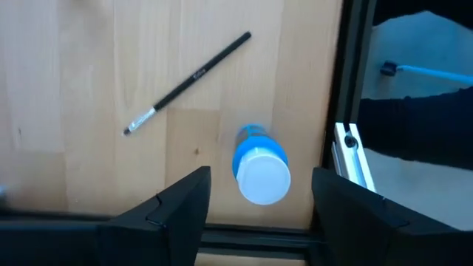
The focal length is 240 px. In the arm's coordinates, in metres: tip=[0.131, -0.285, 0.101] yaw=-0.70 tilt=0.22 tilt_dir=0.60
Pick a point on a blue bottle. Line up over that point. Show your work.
Blue bottle: pixel (260, 164)
Spot straight below the gripper: (257, 171)
Gap right in the picture ≈ 0.001 m
Gap up in the picture ≈ 0.003 m
Picture right, in the arm's axes = (cos(yaw), sin(yaw)) = (cos(-0.70), sin(-0.70)) = (0.765, -0.644)
Picture up, in the arm's axes = (-sin(yaw), cos(yaw)) = (0.644, 0.765)
Move = gap right × picture right + gap up × picture up = 0.001 × (0.765, -0.644) + 0.003 × (0.644, 0.765) = (0.003, 0.002) m
Target = tip + move = (0.131, -0.285) + (0.003, 0.002) = (0.134, -0.283) m
Length of the move = √(0.003² + 0.002²) = 0.004 m
Lined up before the move (within 0.02 m)? 0.004 < 0.02, so yes
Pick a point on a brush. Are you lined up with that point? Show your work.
Brush: pixel (188, 81)
Spot straight below the gripper: (257, 171)
Gap right in the picture ≈ -0.047 m
Gap up in the picture ≈ 0.052 m
Picture right, in the arm's axes = (cos(yaw), sin(yaw)) = (cos(-0.70), sin(-0.70)) = (0.765, -0.644)
Picture up, in the arm's axes = (-sin(yaw), cos(yaw)) = (0.644, 0.765)
Move = gap right × picture right + gap up × picture up = -0.047 × (0.765, -0.644) + 0.052 × (0.644, 0.765) = (-0.002, 0.070) m
Target = tip + move = (0.131, -0.285) + (-0.002, 0.070) = (0.129, -0.215) m
Length of the move = √((-0.002)² + 0.070²) = 0.070 m
Lined up (within 0.02 m)? 0.070 ≥ 0.02, so no
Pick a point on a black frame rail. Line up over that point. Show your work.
Black frame rail: pixel (341, 88)
Spot straight below the gripper: (257, 171)
Gap right in the picture ≈ 0.088 m
Gap up in the picture ≈ 0.046 m
Picture right, in the arm's axes = (cos(yaw), sin(yaw)) = (cos(-0.70), sin(-0.70)) = (0.765, -0.644)
Picture up, in the arm's axes = (-sin(yaw), cos(yaw)) = (0.644, 0.765)
Move = gap right × picture right + gap up × picture up = 0.088 × (0.765, -0.644) + 0.046 × (0.644, 0.765) = (0.097, -0.021) m
Target = tip + move = (0.131, -0.285) + (0.097, -0.021) = (0.228, -0.306) m
Length of the move = √(0.097² + (-0.021)²) = 0.099 m
Lined up before the move (within 0.02 m)? 0.099 ≥ 0.02, so no
